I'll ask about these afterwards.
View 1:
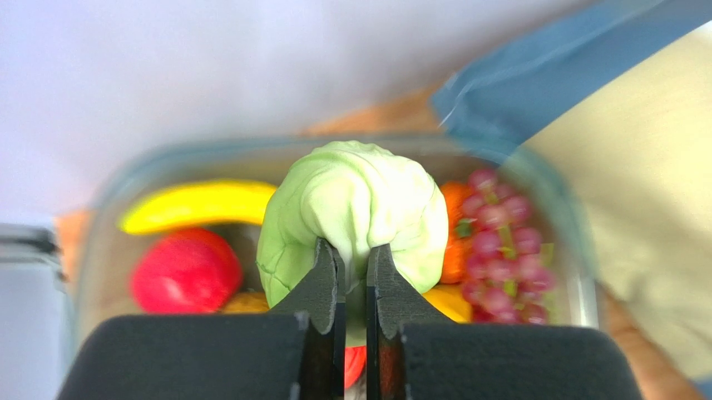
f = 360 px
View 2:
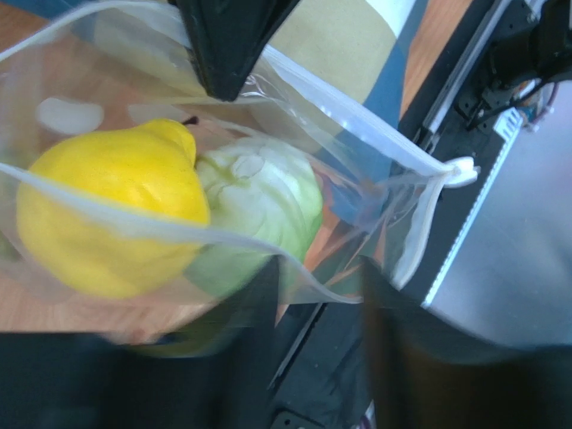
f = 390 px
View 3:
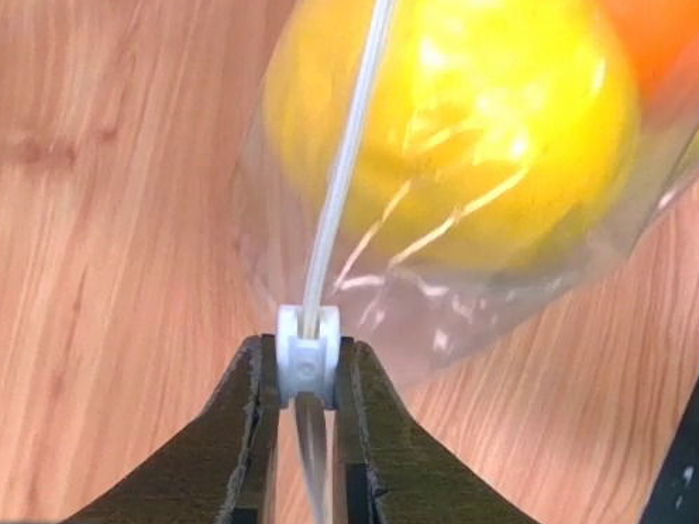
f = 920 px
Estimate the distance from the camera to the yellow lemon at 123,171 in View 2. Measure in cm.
15
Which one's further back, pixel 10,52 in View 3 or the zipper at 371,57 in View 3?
pixel 10,52 in View 3
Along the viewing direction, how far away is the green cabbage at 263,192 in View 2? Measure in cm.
20
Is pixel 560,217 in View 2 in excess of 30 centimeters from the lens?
yes
